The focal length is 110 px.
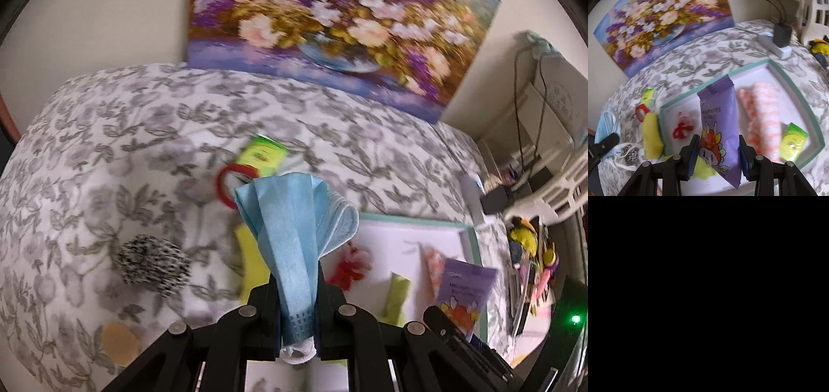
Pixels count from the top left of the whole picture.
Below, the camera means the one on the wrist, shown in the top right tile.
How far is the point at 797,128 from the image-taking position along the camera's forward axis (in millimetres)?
131

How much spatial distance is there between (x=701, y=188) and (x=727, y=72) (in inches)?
10.82

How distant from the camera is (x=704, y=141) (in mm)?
101

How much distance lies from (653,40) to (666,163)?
1.572ft

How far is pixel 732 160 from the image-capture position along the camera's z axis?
0.074 metres

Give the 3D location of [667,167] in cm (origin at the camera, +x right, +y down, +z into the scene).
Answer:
(-3.1, 4.8, 5.9)

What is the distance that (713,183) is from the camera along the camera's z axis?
0.152 metres

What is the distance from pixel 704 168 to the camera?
0.162m

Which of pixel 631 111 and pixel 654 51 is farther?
pixel 654 51

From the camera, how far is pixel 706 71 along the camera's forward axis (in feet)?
0.954

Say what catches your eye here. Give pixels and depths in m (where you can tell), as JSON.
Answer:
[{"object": "tray", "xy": [816, 124]}, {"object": "baby wipes pack", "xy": [720, 126], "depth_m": 0.081}]

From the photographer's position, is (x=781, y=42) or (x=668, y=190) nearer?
(x=668, y=190)

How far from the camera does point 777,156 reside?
10.4 cm

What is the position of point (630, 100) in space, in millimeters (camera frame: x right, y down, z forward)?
(-341, 0, 370)

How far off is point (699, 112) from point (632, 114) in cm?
28.3

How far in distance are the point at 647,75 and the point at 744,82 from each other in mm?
387

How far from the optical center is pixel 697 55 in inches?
13.30

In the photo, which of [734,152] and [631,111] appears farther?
[631,111]
